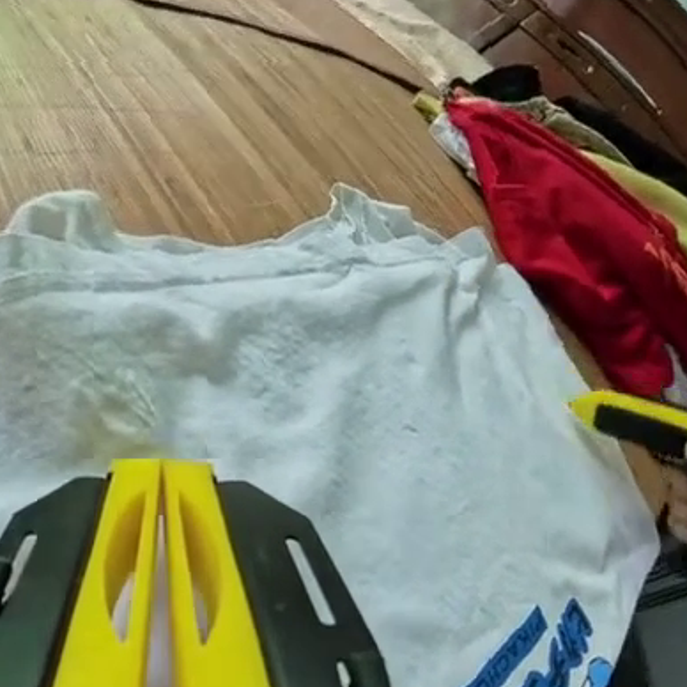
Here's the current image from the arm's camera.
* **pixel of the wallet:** Wallet not found
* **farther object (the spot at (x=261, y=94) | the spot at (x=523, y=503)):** The spot at (x=261, y=94)
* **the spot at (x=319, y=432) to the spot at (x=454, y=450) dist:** 12.2 cm
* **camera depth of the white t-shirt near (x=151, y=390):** 22.3 cm
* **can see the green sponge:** No
